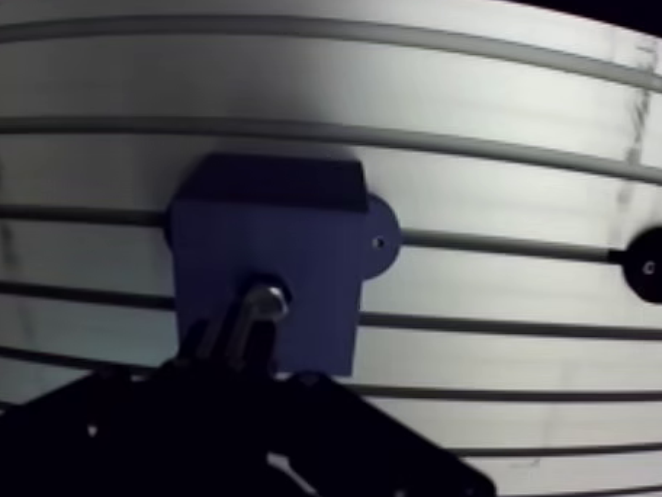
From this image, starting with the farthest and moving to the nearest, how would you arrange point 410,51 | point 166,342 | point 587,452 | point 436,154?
point 587,452 → point 166,342 → point 436,154 → point 410,51

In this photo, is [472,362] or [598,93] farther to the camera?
[472,362]

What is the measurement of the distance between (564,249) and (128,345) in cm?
25.7

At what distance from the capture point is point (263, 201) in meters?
0.208

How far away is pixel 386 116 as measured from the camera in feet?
0.842

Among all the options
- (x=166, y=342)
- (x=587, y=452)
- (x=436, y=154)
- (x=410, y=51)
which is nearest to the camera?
(x=410, y=51)

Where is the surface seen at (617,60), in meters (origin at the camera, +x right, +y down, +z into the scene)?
(0.142, -0.095, 0.240)

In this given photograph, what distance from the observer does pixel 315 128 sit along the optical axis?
10.42 inches

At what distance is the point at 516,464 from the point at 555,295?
0.443ft

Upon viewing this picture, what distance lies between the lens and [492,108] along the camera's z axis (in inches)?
9.97

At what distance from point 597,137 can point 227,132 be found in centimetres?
18.6

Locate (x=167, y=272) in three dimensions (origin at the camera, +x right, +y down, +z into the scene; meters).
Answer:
(-0.089, 0.013, 0.294)

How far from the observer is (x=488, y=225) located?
27.8cm

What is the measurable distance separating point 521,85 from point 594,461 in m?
0.274

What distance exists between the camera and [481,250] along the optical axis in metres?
0.287

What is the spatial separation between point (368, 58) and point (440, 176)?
0.067m

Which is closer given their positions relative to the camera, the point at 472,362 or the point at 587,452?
the point at 472,362

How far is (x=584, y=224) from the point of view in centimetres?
27.7

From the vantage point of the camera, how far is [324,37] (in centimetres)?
24.4

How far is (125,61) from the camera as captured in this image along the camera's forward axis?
0.246m

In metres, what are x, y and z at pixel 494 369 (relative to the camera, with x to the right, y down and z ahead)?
(0.097, 0.072, 0.316)

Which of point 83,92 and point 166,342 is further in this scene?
point 166,342
